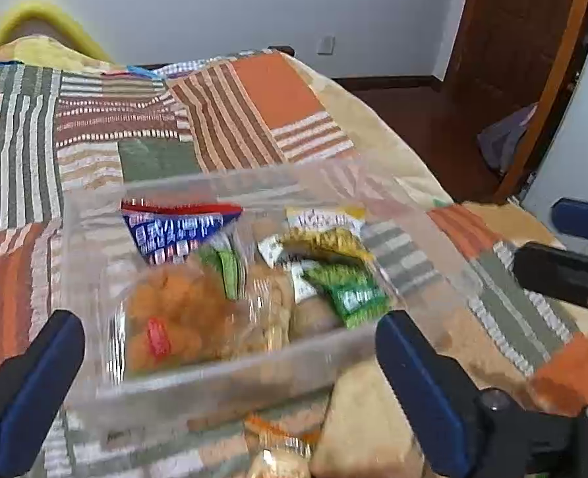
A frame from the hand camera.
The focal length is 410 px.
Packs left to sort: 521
I want to know how far the yellow-green pack @ <335, 254> is from the spot @ <175, 322>. Round it.
5 inches
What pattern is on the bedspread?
Striped patchwork
I'm trying to figure out if the spot at pixel <467, 53> or the yellow-green pack @ <335, 254> is closer to the camera. Which?
The yellow-green pack @ <335, 254>
In this picture, how far from the camera is the spot @ <175, 322>? Round it.
8 inches
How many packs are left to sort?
521 packs
How far is the spot at pixel <346, 245> from where the picture was taken? Round it.
11 inches
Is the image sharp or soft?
Somewhat soft and blurry
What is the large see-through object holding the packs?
A clear plastic bin
